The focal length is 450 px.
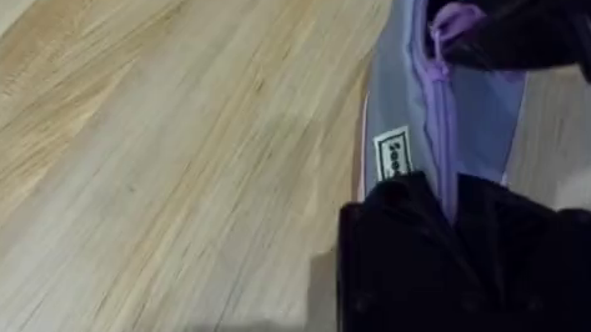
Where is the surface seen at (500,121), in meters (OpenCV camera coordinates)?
(0.130, -0.028, 0.279)

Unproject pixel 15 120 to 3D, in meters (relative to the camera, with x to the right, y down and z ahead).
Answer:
(-0.173, -0.029, 0.295)

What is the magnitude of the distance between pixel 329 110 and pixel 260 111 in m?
0.045

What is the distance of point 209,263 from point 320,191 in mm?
75

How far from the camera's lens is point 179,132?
290mm

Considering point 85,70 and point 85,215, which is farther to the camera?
point 85,70

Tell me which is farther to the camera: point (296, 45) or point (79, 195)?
point (296, 45)

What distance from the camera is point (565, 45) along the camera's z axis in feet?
0.433

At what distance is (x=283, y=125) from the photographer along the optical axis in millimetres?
292

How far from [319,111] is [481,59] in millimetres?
142

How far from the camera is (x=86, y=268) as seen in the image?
0.258 meters

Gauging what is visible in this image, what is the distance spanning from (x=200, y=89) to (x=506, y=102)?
0.199 metres

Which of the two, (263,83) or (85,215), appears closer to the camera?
(85,215)

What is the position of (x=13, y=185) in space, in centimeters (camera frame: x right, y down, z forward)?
(-16.3, 1.1, 27.7)

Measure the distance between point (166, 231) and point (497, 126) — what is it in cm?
20.9

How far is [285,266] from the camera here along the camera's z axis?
0.842ft

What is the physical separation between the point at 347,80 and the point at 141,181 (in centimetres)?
14.5

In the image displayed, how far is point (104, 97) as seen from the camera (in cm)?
30.0

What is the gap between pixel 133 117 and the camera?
29.4 cm

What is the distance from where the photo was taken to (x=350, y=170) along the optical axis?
10.99 inches

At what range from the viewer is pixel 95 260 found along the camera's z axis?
0.260 m
